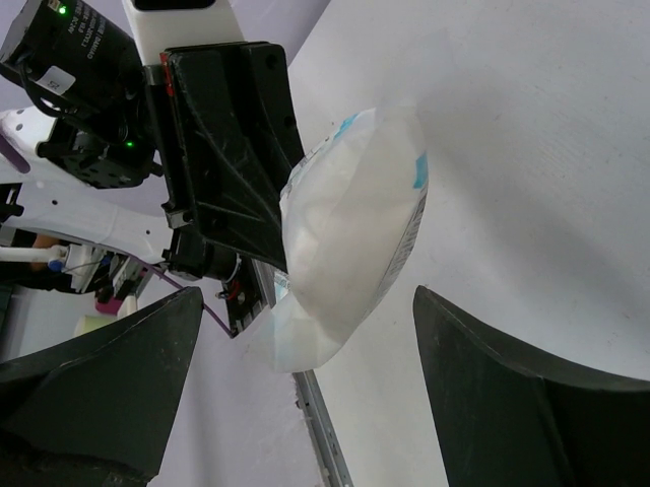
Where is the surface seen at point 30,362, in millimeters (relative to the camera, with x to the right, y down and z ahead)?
(-57, 22, 76)

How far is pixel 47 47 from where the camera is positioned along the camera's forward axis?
0.213m

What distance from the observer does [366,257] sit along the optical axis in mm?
146

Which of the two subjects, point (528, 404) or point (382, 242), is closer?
point (528, 404)

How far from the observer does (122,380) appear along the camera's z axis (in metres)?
0.090

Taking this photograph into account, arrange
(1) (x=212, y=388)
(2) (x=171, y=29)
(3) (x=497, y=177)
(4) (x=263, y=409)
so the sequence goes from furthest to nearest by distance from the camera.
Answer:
1. (1) (x=212, y=388)
2. (4) (x=263, y=409)
3. (3) (x=497, y=177)
4. (2) (x=171, y=29)

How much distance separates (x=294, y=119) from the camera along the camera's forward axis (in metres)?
0.218

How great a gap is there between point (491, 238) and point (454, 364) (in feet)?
0.942

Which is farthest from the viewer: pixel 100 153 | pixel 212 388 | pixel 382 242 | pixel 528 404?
pixel 212 388

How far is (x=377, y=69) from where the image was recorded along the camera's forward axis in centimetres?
55.9

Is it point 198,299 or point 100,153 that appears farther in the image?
point 100,153

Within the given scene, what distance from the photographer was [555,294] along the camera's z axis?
31.0cm

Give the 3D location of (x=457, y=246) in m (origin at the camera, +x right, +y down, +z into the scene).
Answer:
(0.129, -0.003, 0.388)

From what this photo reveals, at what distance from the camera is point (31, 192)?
465 mm

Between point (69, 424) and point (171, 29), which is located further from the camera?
point (171, 29)

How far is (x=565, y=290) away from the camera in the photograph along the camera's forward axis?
305 millimetres

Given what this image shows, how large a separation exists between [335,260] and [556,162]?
0.926 ft

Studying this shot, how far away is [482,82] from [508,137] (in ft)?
0.259

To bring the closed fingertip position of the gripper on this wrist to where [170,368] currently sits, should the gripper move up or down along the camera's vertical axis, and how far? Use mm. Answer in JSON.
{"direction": "down", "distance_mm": 19}

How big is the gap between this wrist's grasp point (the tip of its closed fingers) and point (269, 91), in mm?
118

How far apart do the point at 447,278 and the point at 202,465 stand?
0.512 metres

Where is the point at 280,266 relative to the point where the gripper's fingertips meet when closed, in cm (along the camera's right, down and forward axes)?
(-1.7, -0.8, 5.8)

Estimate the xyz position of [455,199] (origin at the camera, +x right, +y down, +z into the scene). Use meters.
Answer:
(0.132, -0.051, 0.404)

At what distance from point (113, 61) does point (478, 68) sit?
357 mm

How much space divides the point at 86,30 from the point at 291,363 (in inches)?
8.56

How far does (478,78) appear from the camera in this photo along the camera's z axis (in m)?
0.421

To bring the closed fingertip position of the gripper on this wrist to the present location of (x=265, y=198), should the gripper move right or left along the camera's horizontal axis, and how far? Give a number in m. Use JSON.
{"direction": "left", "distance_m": 0.023}
